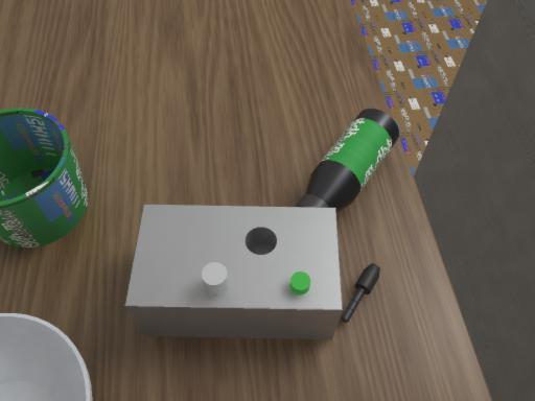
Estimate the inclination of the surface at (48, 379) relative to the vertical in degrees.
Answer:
54
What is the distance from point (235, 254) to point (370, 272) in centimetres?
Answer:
11
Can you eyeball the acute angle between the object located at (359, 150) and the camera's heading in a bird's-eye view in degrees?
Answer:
34
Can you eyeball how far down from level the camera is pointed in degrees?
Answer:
57
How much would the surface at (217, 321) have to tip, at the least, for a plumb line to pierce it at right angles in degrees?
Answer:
90
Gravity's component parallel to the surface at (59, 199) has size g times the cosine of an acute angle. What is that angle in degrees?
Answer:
4
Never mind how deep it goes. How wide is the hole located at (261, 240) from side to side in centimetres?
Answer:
2
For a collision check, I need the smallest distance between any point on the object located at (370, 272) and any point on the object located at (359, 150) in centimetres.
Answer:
4
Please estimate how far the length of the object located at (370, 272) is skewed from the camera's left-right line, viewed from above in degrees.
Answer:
57
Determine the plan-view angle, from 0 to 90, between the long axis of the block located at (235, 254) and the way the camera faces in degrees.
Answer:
89
